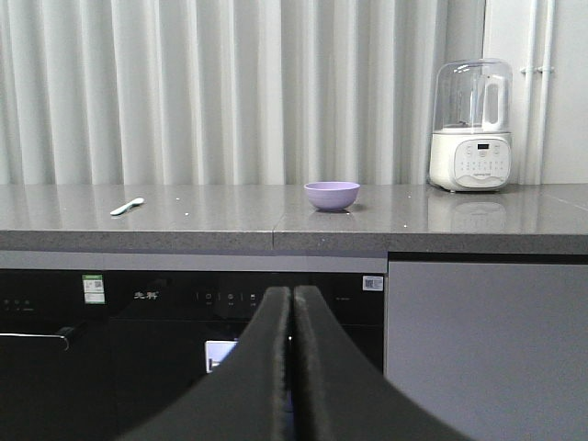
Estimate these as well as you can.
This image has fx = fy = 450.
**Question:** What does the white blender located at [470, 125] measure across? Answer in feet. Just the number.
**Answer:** 0.7

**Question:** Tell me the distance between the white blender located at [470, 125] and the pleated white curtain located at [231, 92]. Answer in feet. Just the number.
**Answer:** 2.4

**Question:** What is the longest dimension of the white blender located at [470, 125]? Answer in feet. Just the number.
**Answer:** 1.2

